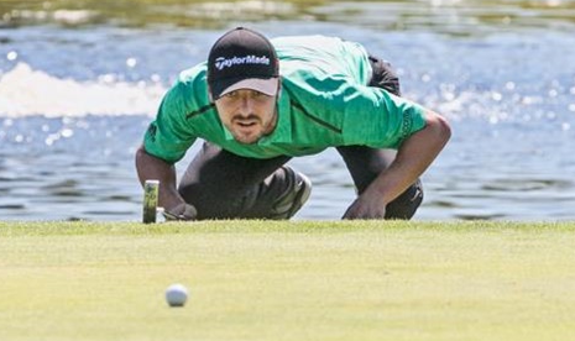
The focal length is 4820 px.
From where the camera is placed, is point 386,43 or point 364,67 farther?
point 386,43

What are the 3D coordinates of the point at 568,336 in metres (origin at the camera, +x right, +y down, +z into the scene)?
(0.79, 0.47, 13.49)

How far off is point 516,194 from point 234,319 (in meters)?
28.3

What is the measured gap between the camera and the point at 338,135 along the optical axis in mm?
21565

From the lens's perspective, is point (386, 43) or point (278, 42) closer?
point (278, 42)

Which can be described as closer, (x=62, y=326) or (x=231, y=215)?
(x=62, y=326)

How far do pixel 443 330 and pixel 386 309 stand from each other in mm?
864

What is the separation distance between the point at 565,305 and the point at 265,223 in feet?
15.6

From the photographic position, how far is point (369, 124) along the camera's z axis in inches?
831

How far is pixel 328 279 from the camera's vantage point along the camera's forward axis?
1588cm

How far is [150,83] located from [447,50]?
1027 centimetres

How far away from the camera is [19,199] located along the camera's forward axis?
4121cm

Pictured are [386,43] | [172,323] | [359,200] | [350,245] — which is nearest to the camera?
[172,323]

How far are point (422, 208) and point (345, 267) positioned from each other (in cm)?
2337

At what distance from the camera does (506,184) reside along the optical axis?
4438 cm

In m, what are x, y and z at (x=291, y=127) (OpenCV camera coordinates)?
(0.02, -0.19, 21.50)

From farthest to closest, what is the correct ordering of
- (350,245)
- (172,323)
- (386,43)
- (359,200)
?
(386,43), (359,200), (350,245), (172,323)

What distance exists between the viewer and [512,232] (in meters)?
18.7

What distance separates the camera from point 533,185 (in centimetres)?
4392

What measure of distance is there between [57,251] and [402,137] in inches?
157

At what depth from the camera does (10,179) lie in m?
45.0

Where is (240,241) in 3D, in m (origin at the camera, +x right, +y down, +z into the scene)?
(-0.18, 0.27, 18.05)

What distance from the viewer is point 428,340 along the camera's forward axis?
43.7ft
